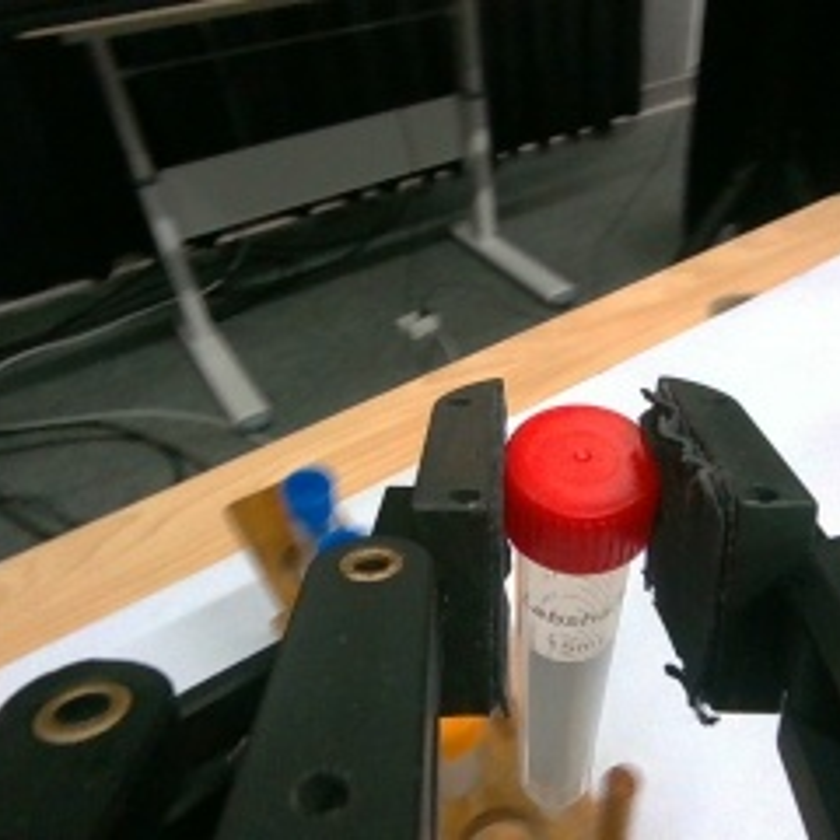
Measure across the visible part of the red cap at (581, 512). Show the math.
Real size ≈ 2.0 cm
Edges: (581, 407), (581, 572)
Apparent size = 572 − 407 = 165 px
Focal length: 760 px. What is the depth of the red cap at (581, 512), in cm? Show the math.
Distance = focal length × real size / apparent size = 760 × 2.0 / 165 = 9.2 cm
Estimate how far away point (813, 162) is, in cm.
146.6
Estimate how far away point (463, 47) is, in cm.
164.6
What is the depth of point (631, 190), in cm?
223.9
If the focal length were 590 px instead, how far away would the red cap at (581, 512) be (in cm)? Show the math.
Distance = focal length × real size / apparent size = 590 × 2.0 / 165 = 7.2 cm
